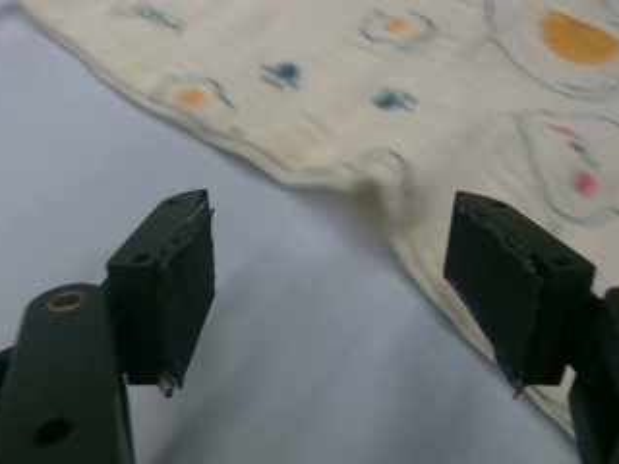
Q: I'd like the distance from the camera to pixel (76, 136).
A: 14.7 centimetres.
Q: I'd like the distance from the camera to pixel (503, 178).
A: 15.0 centimetres.
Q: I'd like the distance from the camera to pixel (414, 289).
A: 13.0 centimetres.
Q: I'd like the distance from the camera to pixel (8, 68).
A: 16.0 centimetres.
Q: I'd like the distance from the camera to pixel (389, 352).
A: 12.0 centimetres.
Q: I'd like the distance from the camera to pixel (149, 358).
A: 7.4 centimetres.
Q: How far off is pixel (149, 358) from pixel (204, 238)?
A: 2.9 centimetres.
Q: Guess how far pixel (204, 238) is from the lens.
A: 9.4 centimetres.
